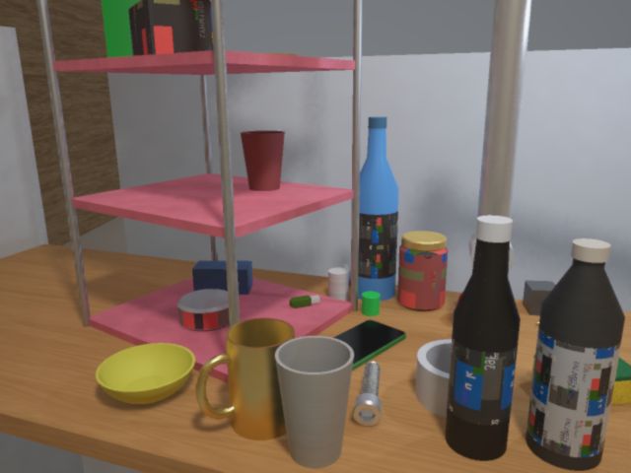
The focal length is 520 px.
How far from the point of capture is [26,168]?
1.161 m

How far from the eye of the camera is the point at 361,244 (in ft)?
2.816

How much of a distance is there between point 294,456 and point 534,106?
87.9cm

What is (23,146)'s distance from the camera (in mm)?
1149

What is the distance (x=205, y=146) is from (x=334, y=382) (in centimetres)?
60.2

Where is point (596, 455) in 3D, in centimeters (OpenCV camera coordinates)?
(26.2, 20.4, 48.4)

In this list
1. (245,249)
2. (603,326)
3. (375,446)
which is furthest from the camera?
(245,249)

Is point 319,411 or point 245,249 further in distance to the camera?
point 245,249

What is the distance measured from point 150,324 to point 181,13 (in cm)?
43.1

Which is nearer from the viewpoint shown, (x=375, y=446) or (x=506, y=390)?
(x=506, y=390)

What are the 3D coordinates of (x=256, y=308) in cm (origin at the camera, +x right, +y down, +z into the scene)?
(-9.2, 11.4, 81.9)

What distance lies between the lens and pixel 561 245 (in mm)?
1118

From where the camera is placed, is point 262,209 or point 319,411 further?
point 262,209

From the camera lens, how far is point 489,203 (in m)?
0.656

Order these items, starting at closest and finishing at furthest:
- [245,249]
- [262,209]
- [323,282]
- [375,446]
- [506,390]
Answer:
[506,390]
[375,446]
[262,209]
[323,282]
[245,249]

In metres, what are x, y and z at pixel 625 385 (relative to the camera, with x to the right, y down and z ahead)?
(0.344, 0.166, 0.576)

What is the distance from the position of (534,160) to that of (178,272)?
0.769 meters

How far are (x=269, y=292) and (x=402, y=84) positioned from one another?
569 millimetres

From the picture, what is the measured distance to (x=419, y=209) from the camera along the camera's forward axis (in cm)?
120.3

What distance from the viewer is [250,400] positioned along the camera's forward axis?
0.518m

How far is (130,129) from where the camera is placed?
1.418m

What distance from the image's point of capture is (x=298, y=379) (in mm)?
456

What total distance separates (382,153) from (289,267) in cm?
59.7
